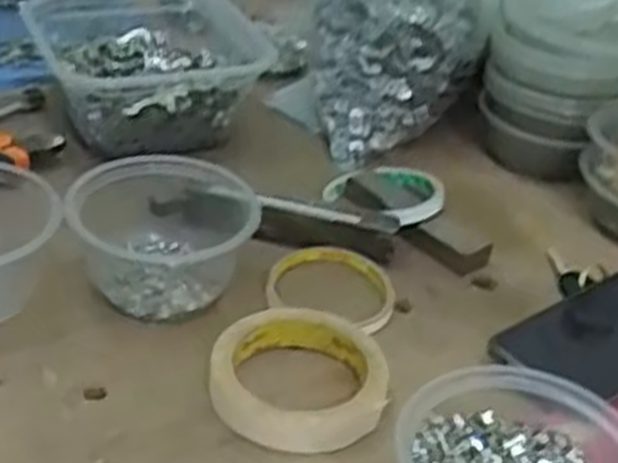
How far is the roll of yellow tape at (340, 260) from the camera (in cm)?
62.1
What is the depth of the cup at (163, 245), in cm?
60.9
